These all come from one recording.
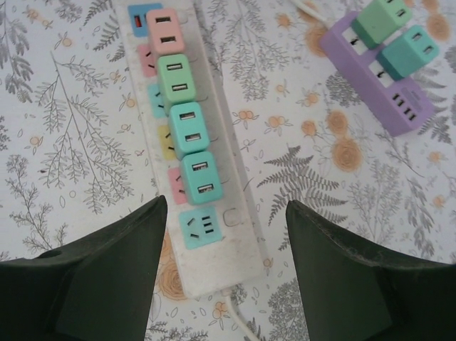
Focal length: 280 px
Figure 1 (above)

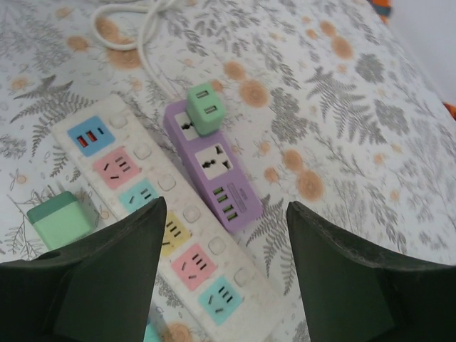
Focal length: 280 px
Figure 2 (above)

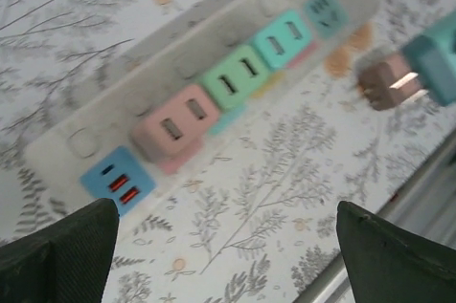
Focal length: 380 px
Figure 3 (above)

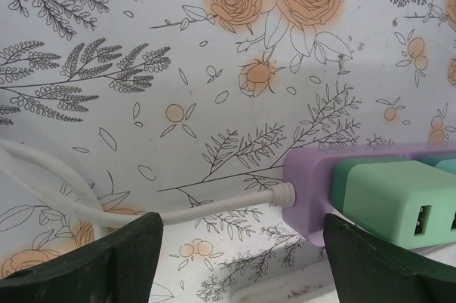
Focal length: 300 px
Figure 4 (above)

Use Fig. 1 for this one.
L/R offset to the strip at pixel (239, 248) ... Right by 1.1cm
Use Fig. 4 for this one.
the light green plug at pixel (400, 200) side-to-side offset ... Right by 5.8cm
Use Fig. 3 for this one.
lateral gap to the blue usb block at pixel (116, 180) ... Left by 6.6cm
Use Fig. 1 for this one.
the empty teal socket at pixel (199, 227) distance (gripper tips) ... 11.7cm
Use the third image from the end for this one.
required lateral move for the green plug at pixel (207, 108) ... Left
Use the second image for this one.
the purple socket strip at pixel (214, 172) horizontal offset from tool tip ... Left by 1.5cm
